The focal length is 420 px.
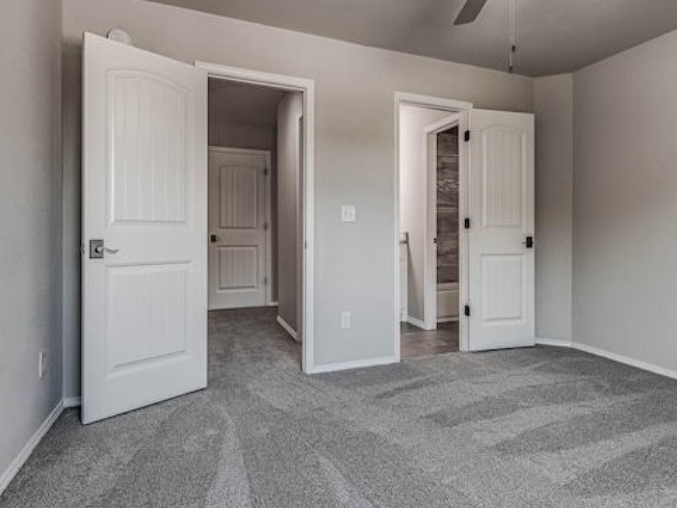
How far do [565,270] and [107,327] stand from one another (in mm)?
3541

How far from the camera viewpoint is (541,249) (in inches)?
148

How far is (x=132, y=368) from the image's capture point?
2411 mm

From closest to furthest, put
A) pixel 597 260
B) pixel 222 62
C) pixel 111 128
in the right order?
pixel 111 128 → pixel 222 62 → pixel 597 260

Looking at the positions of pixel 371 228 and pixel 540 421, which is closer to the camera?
pixel 540 421

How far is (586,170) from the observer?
3.46 m

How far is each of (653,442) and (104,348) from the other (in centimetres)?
277

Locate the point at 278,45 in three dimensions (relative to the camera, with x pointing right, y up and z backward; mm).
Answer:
(-409, 1458, -2909)

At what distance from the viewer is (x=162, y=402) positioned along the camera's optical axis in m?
2.53

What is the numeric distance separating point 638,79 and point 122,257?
12.2 feet

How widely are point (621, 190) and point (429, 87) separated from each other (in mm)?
1731

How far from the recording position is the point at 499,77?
11.8 feet

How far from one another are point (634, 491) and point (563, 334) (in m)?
2.30

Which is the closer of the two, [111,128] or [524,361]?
[111,128]

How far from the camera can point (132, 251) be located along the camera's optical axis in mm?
2355

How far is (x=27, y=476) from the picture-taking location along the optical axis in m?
1.81

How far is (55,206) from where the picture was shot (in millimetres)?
2359

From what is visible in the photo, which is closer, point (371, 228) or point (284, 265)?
point (371, 228)

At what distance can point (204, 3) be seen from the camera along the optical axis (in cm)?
260

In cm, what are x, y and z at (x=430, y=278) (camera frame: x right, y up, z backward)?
(98, -25, -437)

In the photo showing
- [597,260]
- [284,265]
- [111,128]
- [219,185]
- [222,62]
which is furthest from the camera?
[219,185]

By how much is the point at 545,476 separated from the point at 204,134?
2.52m

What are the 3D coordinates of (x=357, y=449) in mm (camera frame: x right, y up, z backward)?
(93, -893, -1958)
